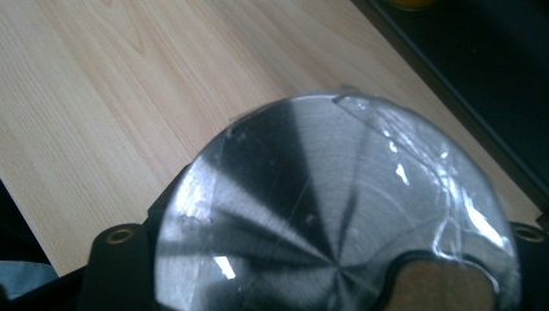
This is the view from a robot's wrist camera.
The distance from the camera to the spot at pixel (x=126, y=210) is 0.184 m.
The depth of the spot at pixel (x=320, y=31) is 0.210 m.
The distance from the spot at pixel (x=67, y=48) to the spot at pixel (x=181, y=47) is 0.084 m.
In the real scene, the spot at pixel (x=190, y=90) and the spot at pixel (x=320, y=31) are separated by 0.105 m, point to point.
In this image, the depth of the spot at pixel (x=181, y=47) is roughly 0.210 m.
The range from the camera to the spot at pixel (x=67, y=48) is 0.207 m.
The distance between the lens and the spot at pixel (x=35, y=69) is 0.203 m.
